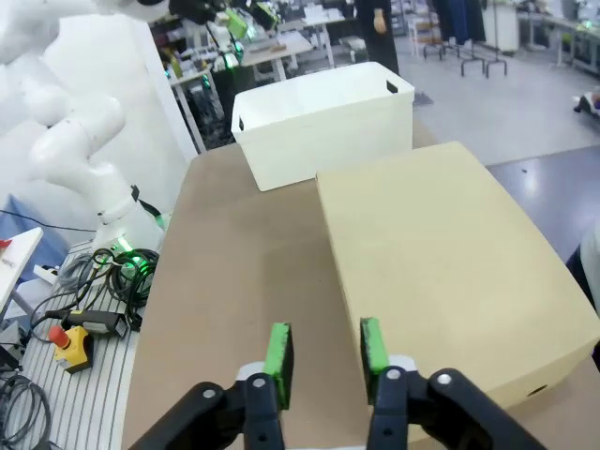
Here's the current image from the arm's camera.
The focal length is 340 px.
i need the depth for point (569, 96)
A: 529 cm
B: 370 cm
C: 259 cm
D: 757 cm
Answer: C: 259 cm
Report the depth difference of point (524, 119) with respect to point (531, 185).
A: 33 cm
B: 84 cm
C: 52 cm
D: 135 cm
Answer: C: 52 cm
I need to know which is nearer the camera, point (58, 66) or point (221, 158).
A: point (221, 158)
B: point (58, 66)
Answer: A: point (221, 158)
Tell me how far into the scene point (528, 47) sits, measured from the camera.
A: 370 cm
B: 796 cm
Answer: A: 370 cm
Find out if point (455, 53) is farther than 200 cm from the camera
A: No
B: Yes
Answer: B: Yes
